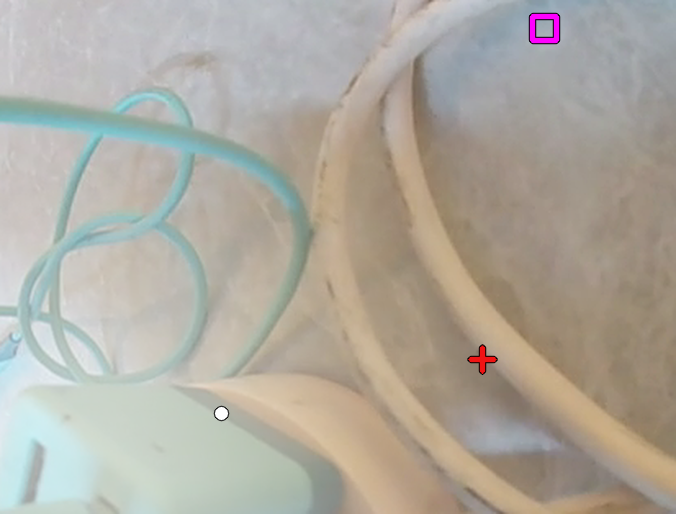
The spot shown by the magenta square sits 12 cm from the camera.
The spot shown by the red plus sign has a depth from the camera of 13 cm.
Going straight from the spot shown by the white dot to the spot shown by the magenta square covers 9 cm.
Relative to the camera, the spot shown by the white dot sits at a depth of 11 cm.
